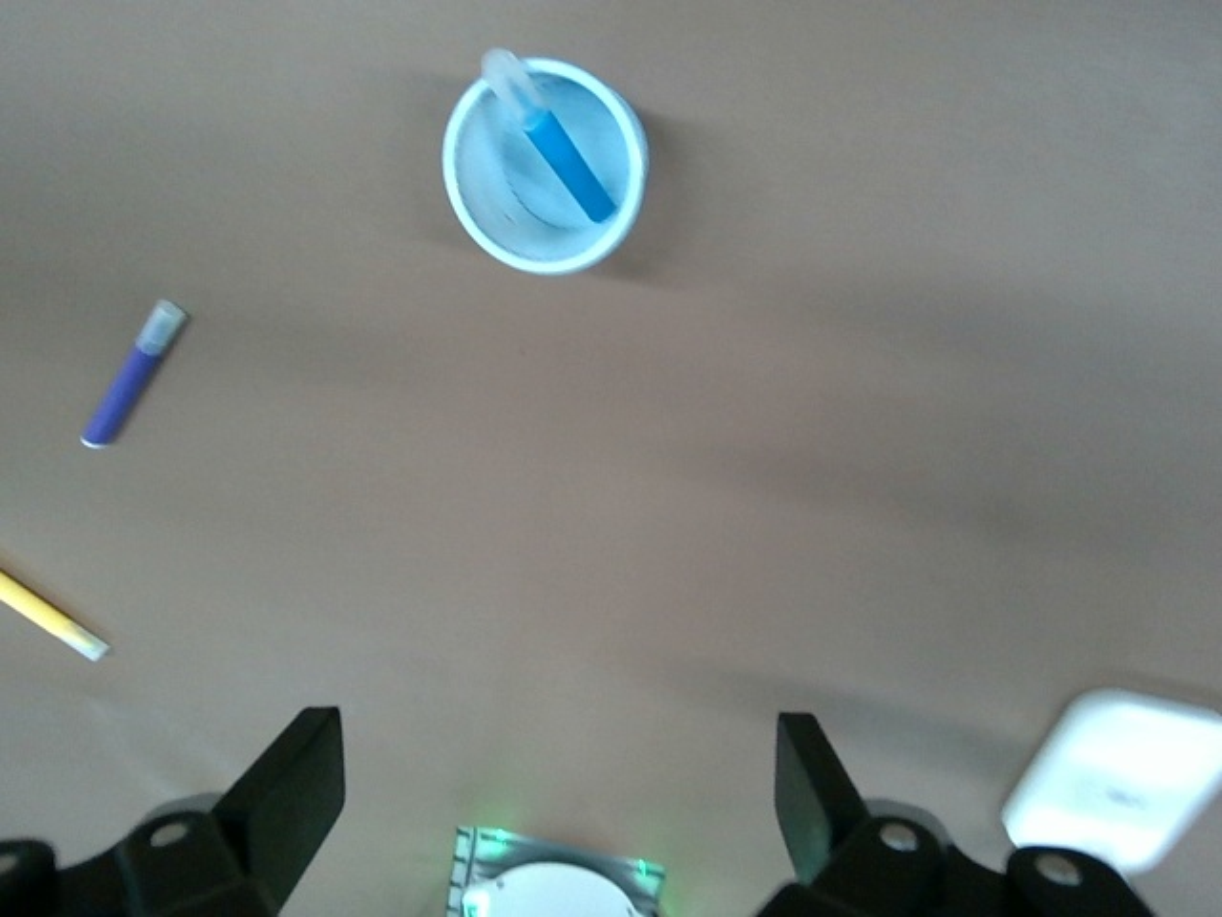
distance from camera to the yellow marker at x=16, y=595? 59.1 cm
